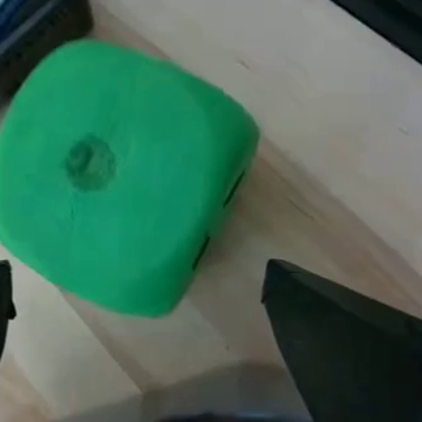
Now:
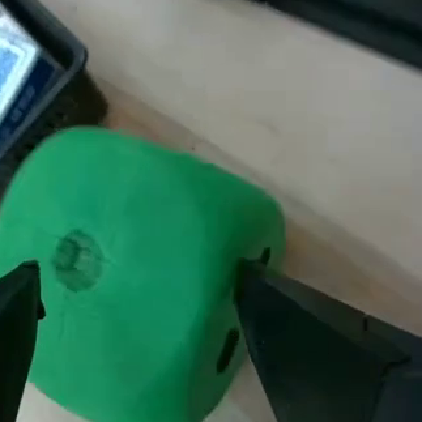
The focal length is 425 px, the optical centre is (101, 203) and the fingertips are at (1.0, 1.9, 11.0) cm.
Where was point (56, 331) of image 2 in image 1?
[67, 225]
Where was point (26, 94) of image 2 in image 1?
out of view
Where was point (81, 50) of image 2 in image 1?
out of view
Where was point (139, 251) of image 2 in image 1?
[153, 158]
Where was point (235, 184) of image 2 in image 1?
[234, 108]
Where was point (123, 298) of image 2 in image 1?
[133, 199]
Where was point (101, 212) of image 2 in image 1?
[116, 120]
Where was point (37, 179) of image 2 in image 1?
[50, 84]
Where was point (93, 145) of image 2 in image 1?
[111, 58]
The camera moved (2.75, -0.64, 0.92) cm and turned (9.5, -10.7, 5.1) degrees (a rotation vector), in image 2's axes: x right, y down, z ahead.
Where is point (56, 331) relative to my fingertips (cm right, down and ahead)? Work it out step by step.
Same point in image 1: (67, 225)
Lens distortion: small
Without the rotation = (67, 225) rotated by (-9.5, 10.7, -5.1) degrees = (152, 297)
Parallax in x = 152 - 56 = 96 px
Pixels from centre = 152 - 101 = 51 px
Depth = (focal length · move right - pixels from centre · move ahead) / parallax = (425 · 2.75 - 51 · 0.92) / 96 = (1168.75 - 46.92) / 96 = 1121.83 / 96 = 11.7 cm
Right of the camera = (x - centre x) · depth / focal length = (56 - 101) · 11.7 / 425 = -1.2 cm
Down from the camera = (y - centre y) · depth / focal length = (331 - 203) · 11.7 / 425 = 3.5 cm
From the fingertips = (right, down, depth) - fingertips = (-1.2, 3.5, 11.7) - (1.0, 1.9, 11.0) = (-2.2, 1.6, 0.7) cm
Between the fingers? maybe
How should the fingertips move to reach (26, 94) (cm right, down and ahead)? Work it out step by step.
Same point in image 1: out of view, so can't triangulate
Depth ≈ 20.2 cm
Right of the camera = (x - centre x) · depth / focal length = (26 - 101) · 20.2 / 425 = -3.6 cm
Down from the camera = (y - centre y) · depth / focal length = (94 - 203) · 20.2 / 425 = -5.2 cm
From the fingertips = (right, down, depth) - fingertips = (-3.6, -5.2, 20.2) - (1.0, 1.9, 11.0) = (-4.6, -7.1, 9.2) cm
Between the fingers? no
